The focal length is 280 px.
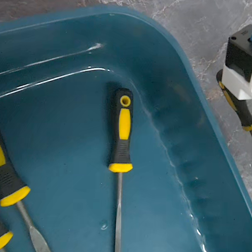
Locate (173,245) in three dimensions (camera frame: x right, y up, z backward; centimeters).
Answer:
(4.1, -9.1, -22.9)

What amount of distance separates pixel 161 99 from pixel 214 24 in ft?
0.433

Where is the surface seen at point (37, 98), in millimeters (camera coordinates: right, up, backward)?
(-59, 19, -215)

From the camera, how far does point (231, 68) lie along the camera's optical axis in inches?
8.06

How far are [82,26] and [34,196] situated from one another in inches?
4.28

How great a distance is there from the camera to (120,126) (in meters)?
0.218

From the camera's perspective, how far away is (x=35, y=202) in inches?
8.06

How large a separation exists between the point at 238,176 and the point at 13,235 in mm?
148

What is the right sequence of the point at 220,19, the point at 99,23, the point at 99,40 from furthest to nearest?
1. the point at 220,19
2. the point at 99,40
3. the point at 99,23

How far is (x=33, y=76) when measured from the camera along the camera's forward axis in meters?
0.212

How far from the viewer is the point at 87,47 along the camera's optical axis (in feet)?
0.683

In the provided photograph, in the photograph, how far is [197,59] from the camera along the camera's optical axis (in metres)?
0.273

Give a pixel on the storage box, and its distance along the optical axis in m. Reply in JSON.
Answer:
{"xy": [216, 210], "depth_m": 0.209}

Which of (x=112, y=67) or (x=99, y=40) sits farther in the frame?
(x=112, y=67)

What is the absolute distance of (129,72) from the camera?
0.231 metres

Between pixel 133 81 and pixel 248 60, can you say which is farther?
pixel 133 81

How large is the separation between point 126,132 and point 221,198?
3.39 inches

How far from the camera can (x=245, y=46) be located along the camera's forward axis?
0.190 metres
